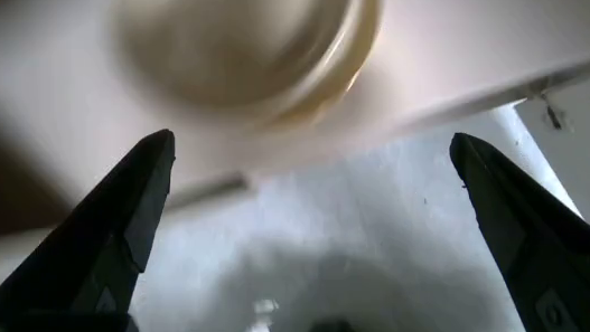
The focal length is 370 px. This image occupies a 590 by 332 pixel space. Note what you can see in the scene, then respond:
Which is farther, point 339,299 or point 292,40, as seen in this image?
point 339,299

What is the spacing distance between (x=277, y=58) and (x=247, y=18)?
1.49 inches

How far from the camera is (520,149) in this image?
22.24 inches

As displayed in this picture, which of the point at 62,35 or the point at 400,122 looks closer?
the point at 400,122

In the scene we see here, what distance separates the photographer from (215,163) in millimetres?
285

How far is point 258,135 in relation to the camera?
27.1cm

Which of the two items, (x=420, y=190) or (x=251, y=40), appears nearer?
(x=251, y=40)

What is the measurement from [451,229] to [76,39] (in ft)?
1.89

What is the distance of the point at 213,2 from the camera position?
0.895 ft

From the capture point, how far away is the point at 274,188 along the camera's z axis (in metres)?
0.71

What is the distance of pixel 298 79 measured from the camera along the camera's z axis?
257 mm

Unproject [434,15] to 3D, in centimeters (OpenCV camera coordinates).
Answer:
(8.6, -9.3, 22.5)

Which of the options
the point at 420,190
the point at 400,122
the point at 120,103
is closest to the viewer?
the point at 400,122

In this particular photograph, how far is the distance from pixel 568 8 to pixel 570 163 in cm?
23.7

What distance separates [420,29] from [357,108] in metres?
0.06

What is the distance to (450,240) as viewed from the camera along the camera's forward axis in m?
0.61

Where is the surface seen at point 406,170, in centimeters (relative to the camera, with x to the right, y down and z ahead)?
(18.8, 0.7, 62.6)

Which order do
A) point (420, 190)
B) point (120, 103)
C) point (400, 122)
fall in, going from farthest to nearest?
point (420, 190) → point (120, 103) → point (400, 122)

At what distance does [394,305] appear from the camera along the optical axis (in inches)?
25.55

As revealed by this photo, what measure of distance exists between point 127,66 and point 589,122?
376 mm

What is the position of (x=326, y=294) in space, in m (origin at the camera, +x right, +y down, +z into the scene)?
(0.057, 0.236, 0.689)

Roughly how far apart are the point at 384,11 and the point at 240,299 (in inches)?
25.65

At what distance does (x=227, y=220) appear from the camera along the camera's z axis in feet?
2.43
